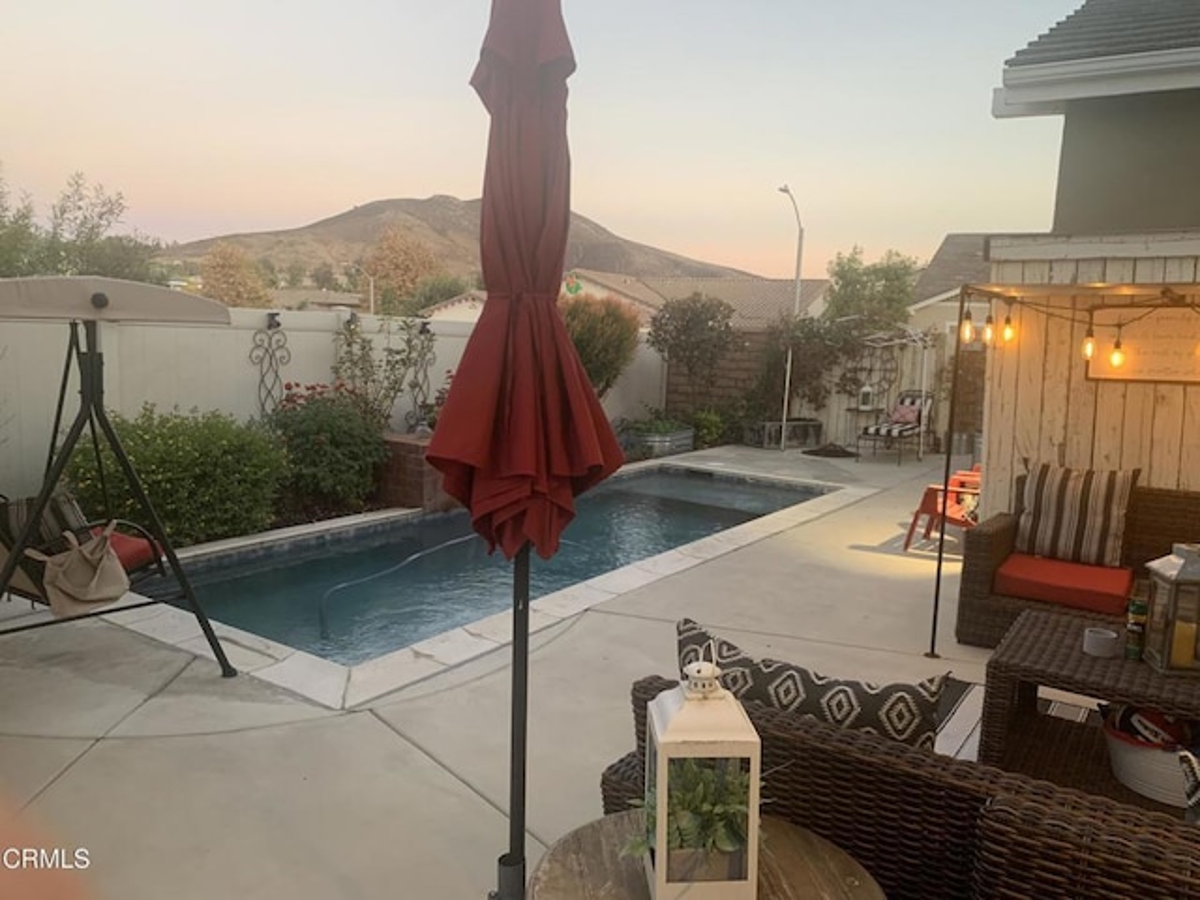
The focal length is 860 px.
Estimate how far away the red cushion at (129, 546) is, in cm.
435.2
